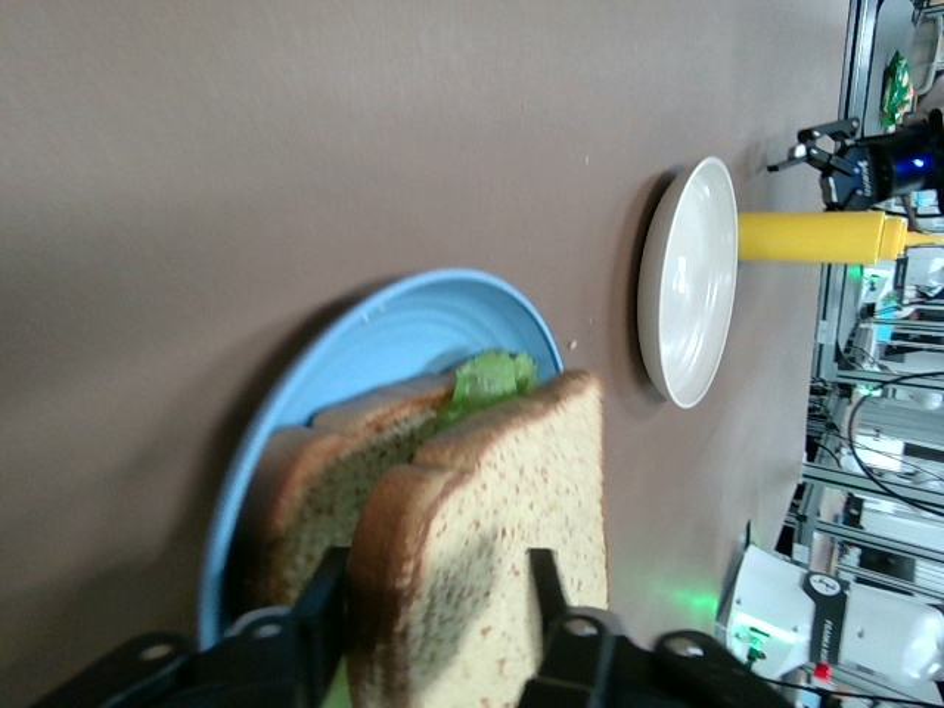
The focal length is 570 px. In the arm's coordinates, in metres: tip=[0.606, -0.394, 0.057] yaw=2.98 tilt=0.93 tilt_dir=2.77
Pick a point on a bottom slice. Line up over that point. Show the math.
Bottom slice: pixel (304, 488)
Where the gripper would land: (441, 576)
Error right in the image ≈ -0.016 m
Error up in the image ≈ 0.023 m
Image right, in the arm's axes = (cos(yaw), sin(yaw)) = (cos(2.98), sin(2.98)) = (-0.987, 0.161)
Image up, in the arm's axes = (-sin(yaw), cos(yaw)) = (-0.161, -0.987)
Move = error right × image right + error up × image up = -0.016 × (-0.987, 0.161) + 0.023 × (-0.161, -0.987) = (0.012, -0.025) m
Goal = tip + move = (0.606, -0.394) + (0.012, -0.025) = (0.618, -0.419) m
Length of the move = √(0.012² + (-0.025)²) = 0.028 m
Lined up before moving (within 0.02 m)? 0.028 ≥ 0.02, so no
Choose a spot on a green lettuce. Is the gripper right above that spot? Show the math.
Green lettuce: pixel (494, 376)
Where the gripper would land: (441, 576)
Error right in the image ≈ 0.082 m
Error up in the image ≈ 0.034 m
Image right, in the arm's axes = (cos(yaw), sin(yaw)) = (cos(2.98), sin(2.98)) = (-0.987, 0.161)
Image up, in the arm's axes = (-sin(yaw), cos(yaw)) = (-0.161, -0.987)
Move = error right × image right + error up × image up = 0.082 × (-0.987, 0.161) + 0.034 × (-0.161, -0.987) = (-0.086, -0.020) m
Goal = tip + move = (0.606, -0.394) + (-0.086, -0.020) = (0.520, -0.414) m
Length of the move = √((-0.086)² + (-0.020)²) = 0.088 m
Lined up (within 0.02 m)? 0.088 ≥ 0.02, so no
